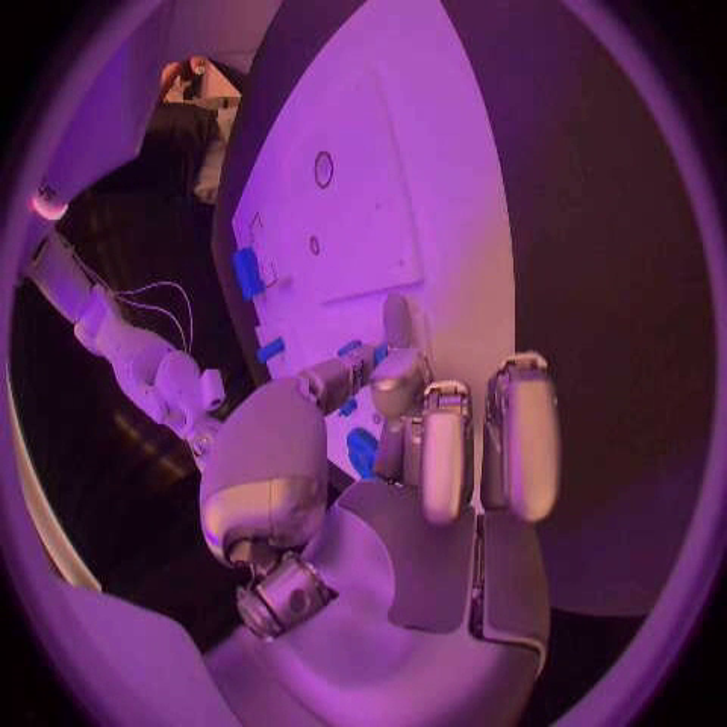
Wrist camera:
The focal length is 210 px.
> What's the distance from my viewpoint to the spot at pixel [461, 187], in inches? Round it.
3 inches.
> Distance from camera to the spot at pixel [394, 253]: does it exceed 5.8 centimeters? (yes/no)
Yes.
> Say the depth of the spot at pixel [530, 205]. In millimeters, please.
64 millimeters.
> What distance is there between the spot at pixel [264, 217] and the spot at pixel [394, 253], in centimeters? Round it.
16 centimeters.
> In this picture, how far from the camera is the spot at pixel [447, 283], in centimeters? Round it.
11 centimeters.
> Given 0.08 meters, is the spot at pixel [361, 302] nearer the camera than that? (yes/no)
No.
